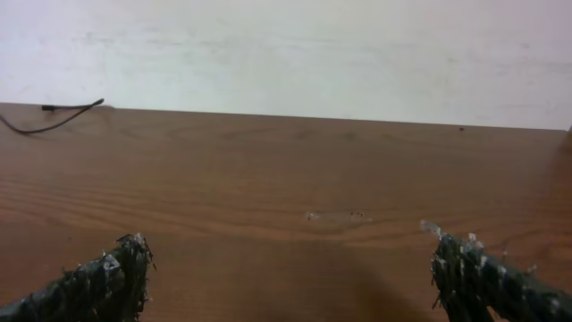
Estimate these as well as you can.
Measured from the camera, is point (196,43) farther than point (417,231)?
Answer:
yes
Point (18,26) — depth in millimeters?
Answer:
558 mm
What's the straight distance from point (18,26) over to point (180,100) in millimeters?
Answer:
328 mm
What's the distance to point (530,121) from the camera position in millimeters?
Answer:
579 mm
